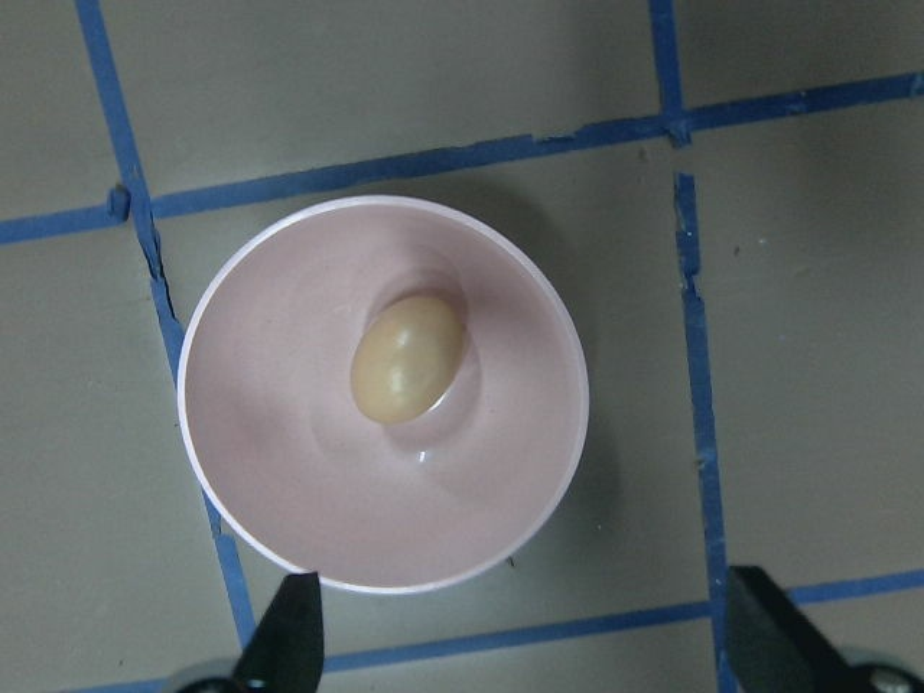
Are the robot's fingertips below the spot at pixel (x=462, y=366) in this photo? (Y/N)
Y.

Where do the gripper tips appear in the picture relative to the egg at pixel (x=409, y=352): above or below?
In the picture, the gripper tips are below the egg at pixel (x=409, y=352).

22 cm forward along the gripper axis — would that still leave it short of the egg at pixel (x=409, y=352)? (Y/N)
N

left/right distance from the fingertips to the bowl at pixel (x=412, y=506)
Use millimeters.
Probably 37 mm left.

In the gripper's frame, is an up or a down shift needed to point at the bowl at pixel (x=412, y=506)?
It's down in the gripper's frame.

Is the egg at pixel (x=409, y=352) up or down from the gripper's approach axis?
Move the gripper up.

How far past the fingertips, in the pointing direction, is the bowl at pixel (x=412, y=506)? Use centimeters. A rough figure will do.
The bowl at pixel (x=412, y=506): 13 cm.

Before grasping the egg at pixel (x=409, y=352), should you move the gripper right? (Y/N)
N

